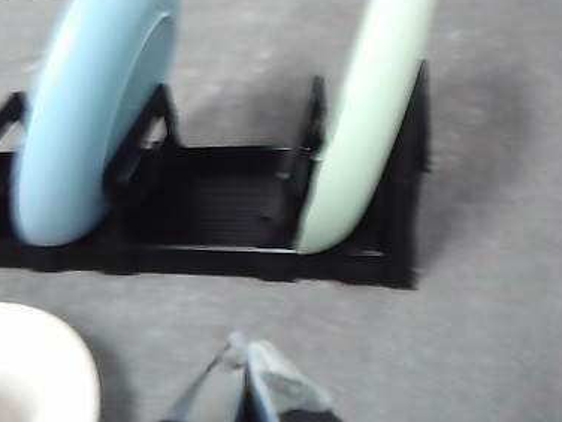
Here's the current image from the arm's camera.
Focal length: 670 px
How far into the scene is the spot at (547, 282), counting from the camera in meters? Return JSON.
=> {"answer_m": 0.371}
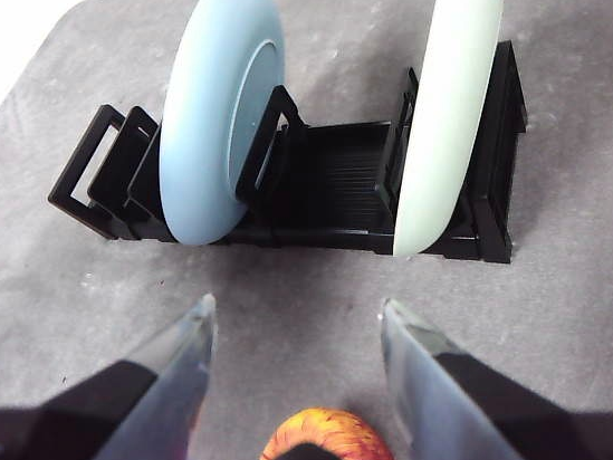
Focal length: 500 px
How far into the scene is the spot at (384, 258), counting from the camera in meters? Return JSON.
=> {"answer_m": 0.373}
